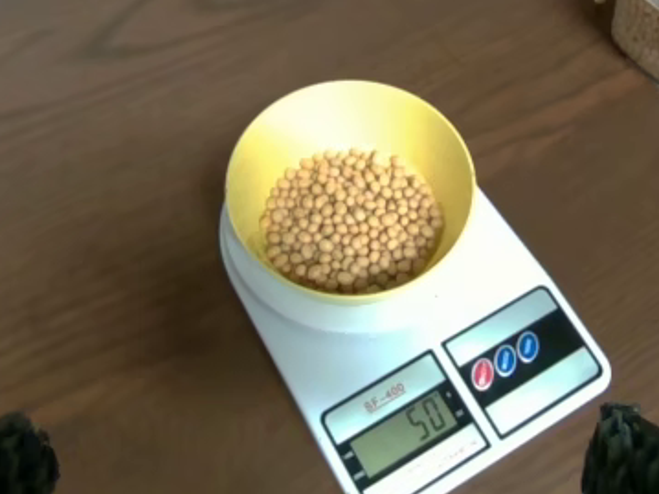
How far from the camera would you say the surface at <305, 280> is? 302 millimetres.
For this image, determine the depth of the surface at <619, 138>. 394 millimetres.
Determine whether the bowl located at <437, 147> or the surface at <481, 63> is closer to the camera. The bowl located at <437, 147>.
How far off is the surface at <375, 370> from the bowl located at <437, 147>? 119 millimetres.
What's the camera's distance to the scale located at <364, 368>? 309 millimetres.
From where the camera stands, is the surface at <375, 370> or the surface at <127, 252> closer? The surface at <375, 370>.
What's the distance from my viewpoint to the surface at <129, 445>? 316 millimetres.
